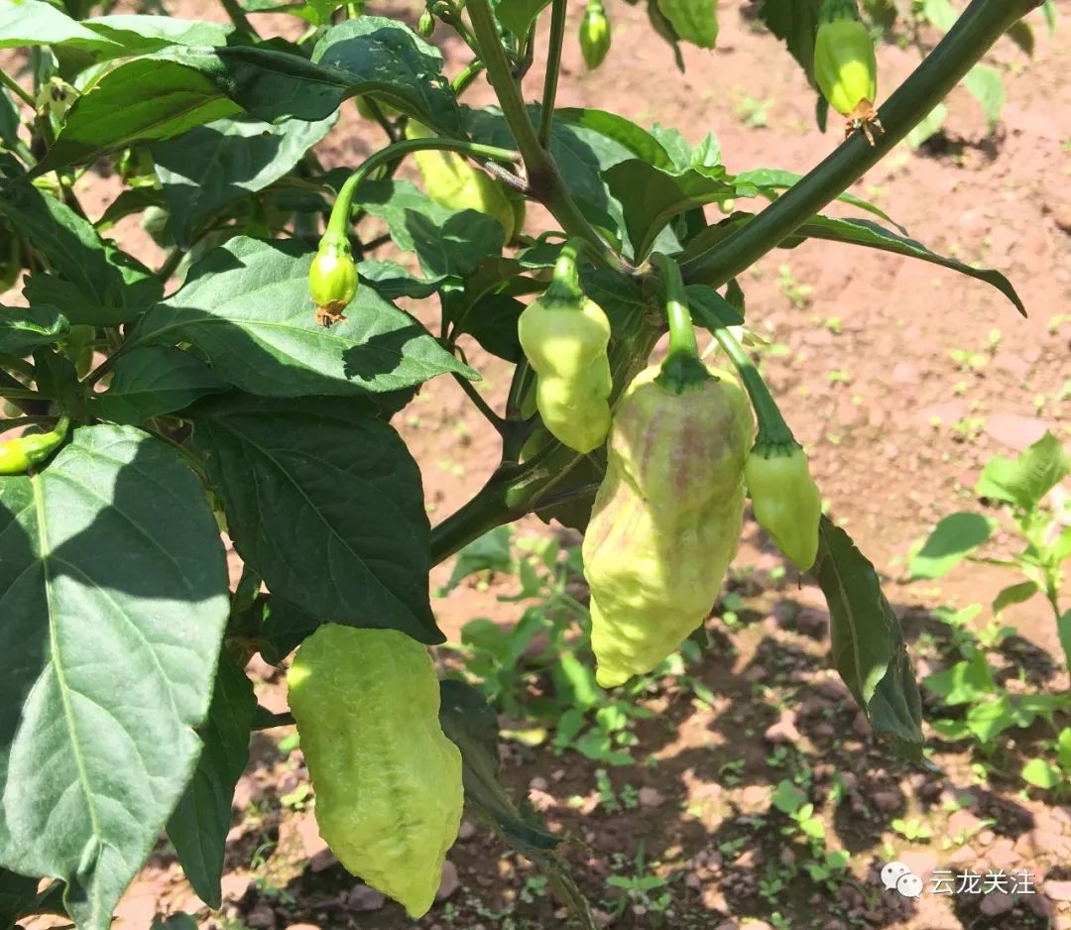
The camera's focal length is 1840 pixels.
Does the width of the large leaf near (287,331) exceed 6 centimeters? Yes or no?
no
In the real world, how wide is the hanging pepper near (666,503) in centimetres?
2.8 centimeters
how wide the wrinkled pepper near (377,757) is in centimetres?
3.3 centimeters
